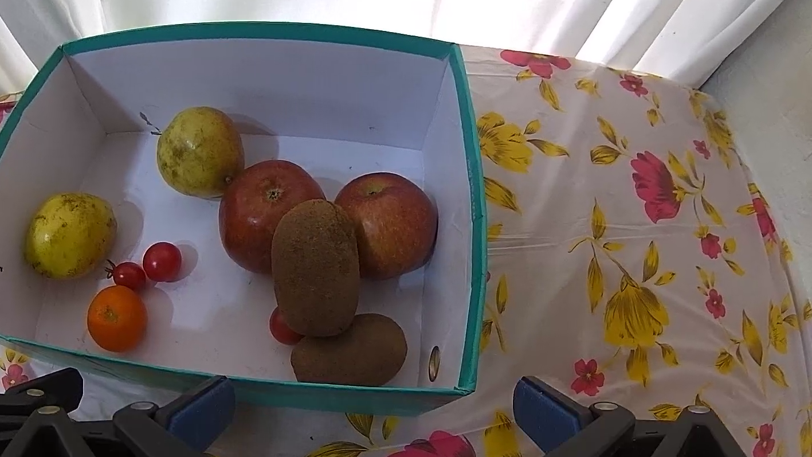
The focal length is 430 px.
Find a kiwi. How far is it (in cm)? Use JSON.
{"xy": [364, 356], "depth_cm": 23.2}
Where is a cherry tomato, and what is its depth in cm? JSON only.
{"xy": [164, 257], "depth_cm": 25.8}
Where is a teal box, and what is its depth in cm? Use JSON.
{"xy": [342, 102], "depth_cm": 28.7}
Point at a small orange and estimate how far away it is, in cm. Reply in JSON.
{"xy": [116, 317], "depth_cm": 22.6}
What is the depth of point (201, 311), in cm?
26.7
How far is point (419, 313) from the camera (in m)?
0.28
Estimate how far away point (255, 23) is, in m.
0.23
